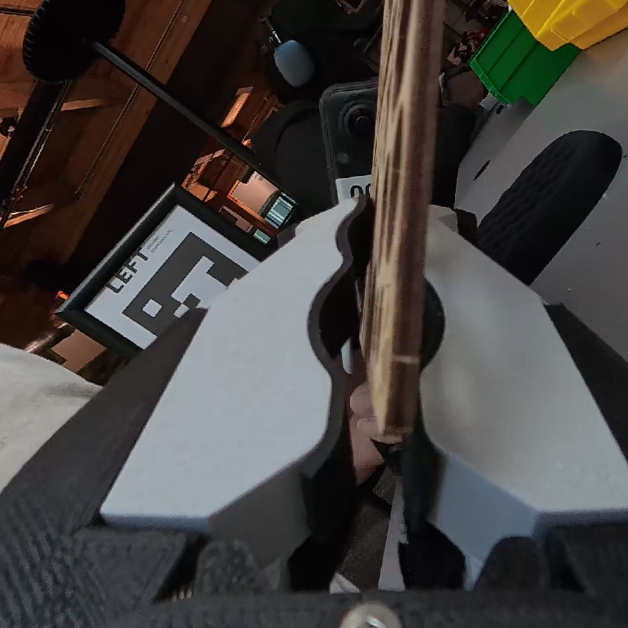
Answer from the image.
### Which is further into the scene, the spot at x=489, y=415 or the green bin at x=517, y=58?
the green bin at x=517, y=58

